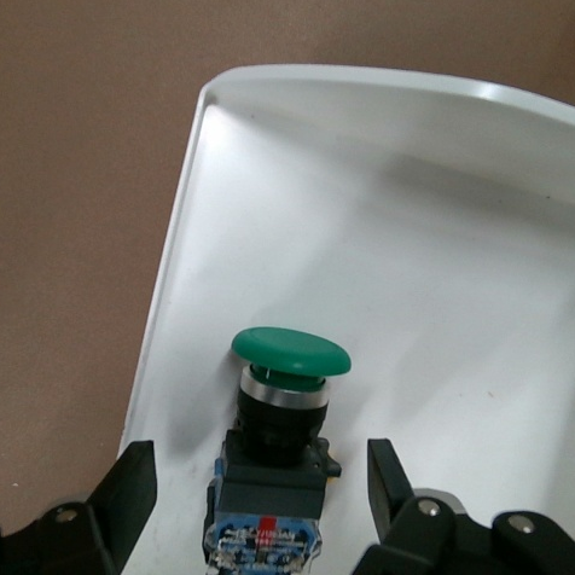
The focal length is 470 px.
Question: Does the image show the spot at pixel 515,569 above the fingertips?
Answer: No.

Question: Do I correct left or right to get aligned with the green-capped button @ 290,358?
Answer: Right for the green-capped button @ 290,358.

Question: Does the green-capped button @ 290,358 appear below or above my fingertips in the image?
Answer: In the image, the green-capped button @ 290,358 is above the fingertips.

